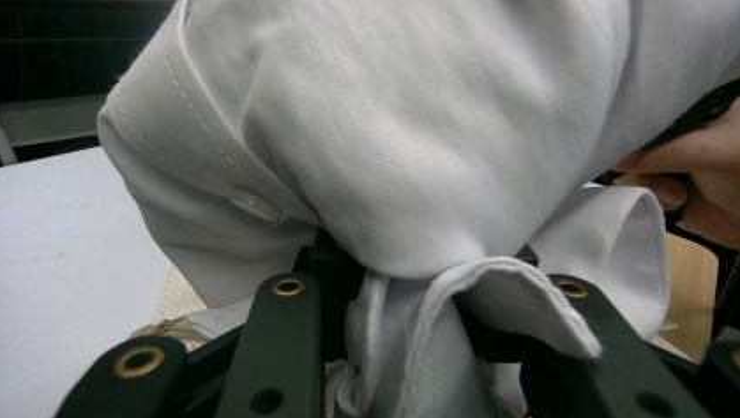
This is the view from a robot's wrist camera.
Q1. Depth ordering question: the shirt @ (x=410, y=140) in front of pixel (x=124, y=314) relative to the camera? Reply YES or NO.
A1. YES

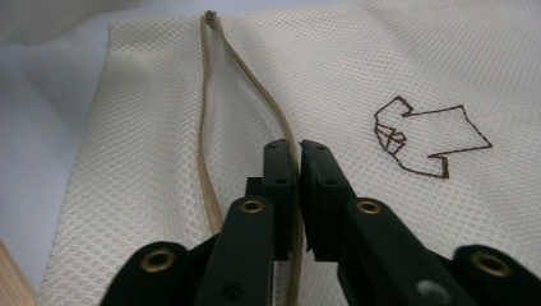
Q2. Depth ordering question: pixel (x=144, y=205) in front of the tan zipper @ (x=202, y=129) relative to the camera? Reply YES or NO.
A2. YES

